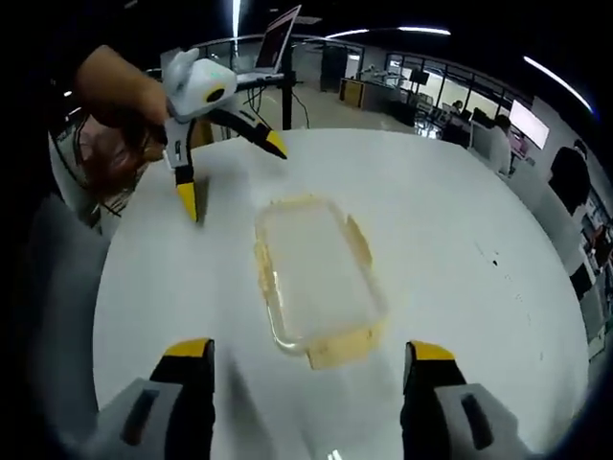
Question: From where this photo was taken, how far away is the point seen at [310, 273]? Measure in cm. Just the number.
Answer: 20.5

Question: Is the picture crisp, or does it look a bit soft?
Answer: It looks rather soft and blurry, with strong fisheye distortion and dark corners.

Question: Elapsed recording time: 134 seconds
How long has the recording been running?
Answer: It has been running for 134 seconds.

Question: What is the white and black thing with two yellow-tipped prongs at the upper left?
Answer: It looks like a hand-held gripper with two fingers.

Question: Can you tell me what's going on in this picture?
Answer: A wide-angle view from a gripper shows a white table with a clear rectangular item taped onto it, while a hand at the left holds another yellow-tipped gripper in an office-like room.

